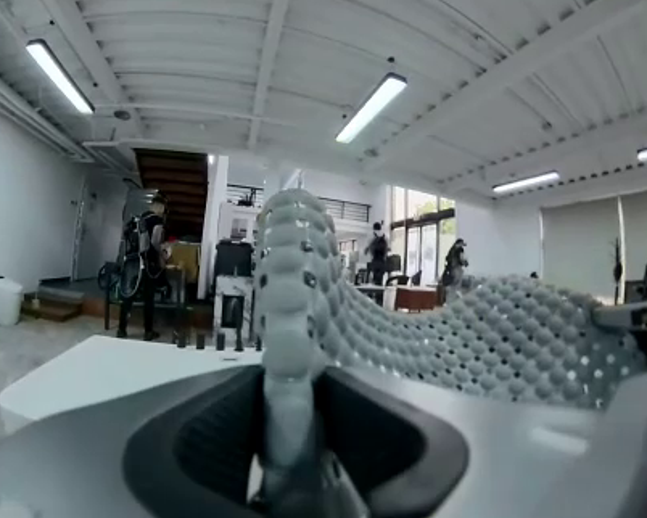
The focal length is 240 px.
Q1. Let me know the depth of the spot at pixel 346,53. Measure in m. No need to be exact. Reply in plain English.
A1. The spot at pixel 346,53 is at a depth of 1.7 m.

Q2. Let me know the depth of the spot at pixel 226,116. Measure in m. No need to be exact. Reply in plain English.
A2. The spot at pixel 226,116 is at a depth of 2.7 m.

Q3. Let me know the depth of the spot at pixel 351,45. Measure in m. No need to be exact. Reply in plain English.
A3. The spot at pixel 351,45 is at a depth of 1.6 m.

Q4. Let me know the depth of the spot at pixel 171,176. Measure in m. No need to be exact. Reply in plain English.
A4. The spot at pixel 171,176 is at a depth of 3.5 m.

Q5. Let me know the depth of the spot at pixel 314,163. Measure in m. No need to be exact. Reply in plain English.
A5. The spot at pixel 314,163 is at a depth of 3.6 m.

